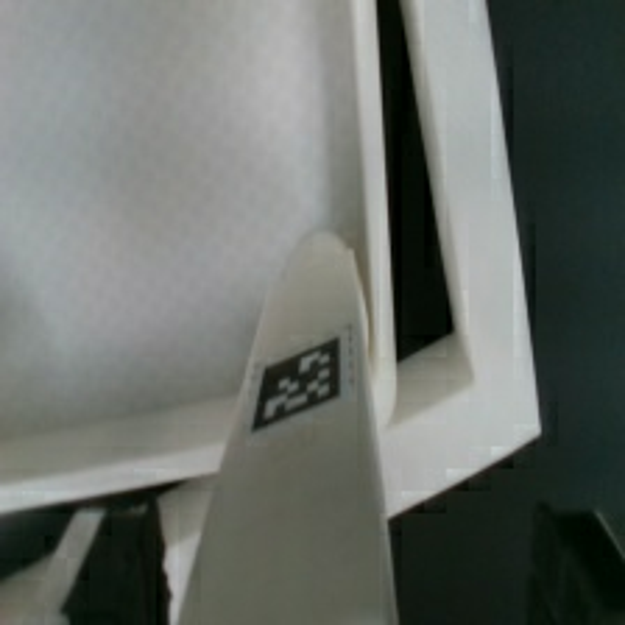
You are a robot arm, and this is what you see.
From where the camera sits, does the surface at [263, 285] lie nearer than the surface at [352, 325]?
Nope.
